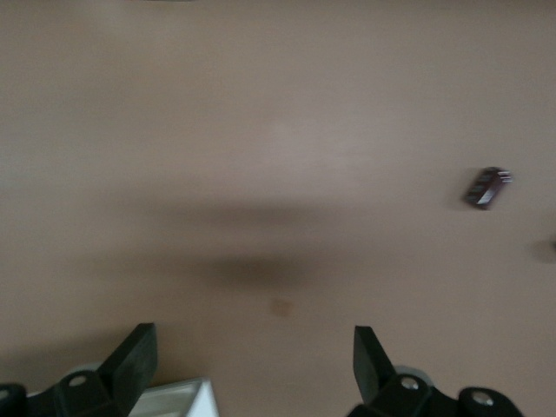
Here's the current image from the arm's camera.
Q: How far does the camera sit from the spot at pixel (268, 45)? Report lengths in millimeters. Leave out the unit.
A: 436
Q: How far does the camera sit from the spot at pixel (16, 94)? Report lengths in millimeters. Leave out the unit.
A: 455
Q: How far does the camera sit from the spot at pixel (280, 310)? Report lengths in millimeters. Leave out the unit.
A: 474
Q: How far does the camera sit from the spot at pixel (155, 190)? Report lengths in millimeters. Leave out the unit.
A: 462
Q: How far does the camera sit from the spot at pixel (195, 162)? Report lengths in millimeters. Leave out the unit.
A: 456
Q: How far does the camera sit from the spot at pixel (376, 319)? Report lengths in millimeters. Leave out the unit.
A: 470
